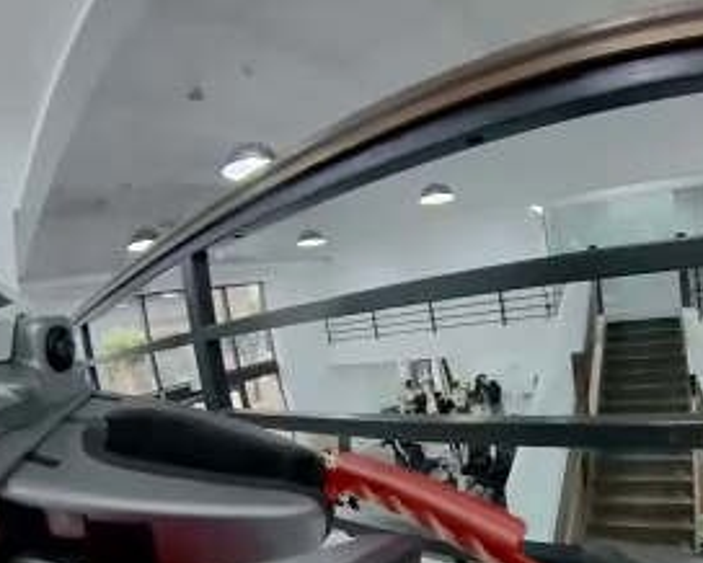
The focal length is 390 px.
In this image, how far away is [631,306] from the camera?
18.347 ft

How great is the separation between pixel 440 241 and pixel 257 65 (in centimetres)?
455.4

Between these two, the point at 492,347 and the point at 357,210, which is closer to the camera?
the point at 492,347

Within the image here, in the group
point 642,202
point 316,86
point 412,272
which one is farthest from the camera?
point 412,272

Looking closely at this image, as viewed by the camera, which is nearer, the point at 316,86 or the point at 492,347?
the point at 316,86

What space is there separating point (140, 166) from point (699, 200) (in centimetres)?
878.2

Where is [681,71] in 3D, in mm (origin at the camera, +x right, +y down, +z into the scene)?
(284, -217, 261)

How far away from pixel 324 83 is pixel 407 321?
4.997m

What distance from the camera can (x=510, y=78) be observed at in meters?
0.364

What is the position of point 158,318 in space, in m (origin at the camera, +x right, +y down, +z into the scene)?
(-3.897, 0.653, 7.976)

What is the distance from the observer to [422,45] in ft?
13.852

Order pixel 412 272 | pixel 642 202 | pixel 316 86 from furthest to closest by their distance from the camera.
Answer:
pixel 412 272, pixel 642 202, pixel 316 86

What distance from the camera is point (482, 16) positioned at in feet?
12.209

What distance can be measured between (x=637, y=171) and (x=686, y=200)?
1352mm

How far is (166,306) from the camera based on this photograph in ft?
26.638

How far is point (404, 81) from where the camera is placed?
491.7cm

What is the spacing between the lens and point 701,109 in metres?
3.934

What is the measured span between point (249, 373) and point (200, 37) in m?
6.904

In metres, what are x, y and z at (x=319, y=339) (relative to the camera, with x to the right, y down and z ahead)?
(-0.777, 1.332, 9.239)

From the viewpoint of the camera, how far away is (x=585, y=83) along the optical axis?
12.70 inches

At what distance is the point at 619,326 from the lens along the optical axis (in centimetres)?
510.5

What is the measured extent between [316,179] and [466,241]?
696.5cm

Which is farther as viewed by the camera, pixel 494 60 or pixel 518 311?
pixel 518 311
